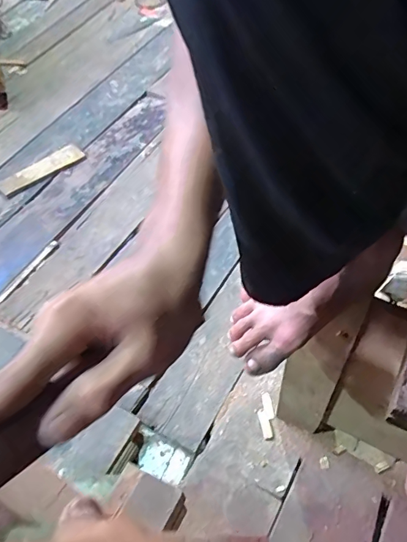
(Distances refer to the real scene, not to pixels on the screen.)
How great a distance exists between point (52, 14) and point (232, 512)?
2.26 meters

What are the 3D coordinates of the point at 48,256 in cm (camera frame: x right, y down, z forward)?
(-43.3, -3.9, 125.4)

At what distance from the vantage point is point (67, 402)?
0.22 m

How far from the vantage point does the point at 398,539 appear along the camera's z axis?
2.526 feet

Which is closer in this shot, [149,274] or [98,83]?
[149,274]

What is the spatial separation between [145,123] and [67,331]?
4.982 ft

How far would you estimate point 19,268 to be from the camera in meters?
1.23

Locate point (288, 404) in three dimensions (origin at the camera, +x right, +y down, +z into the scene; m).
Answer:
(0.171, 0.269, 0.854)

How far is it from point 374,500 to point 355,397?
0.835ft

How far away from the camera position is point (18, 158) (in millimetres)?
1518

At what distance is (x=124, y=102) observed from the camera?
171.9cm

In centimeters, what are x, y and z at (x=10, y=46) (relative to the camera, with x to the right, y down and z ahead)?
(-80.6, -93.3, 195.5)

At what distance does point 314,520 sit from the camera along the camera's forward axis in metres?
0.79

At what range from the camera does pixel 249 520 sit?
2.630 feet

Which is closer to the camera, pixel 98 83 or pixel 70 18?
pixel 98 83

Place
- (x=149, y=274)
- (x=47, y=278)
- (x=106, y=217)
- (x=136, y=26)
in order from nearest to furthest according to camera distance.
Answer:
1. (x=149, y=274)
2. (x=47, y=278)
3. (x=106, y=217)
4. (x=136, y=26)

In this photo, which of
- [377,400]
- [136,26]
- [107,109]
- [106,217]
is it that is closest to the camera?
[377,400]

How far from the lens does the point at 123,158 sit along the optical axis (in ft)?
4.99

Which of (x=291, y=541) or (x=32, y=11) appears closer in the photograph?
(x=291, y=541)

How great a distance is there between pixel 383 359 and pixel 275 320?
0.23 metres

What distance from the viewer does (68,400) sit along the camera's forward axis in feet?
0.71

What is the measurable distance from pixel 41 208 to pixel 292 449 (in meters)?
1.01

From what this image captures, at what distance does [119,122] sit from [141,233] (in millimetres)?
1454
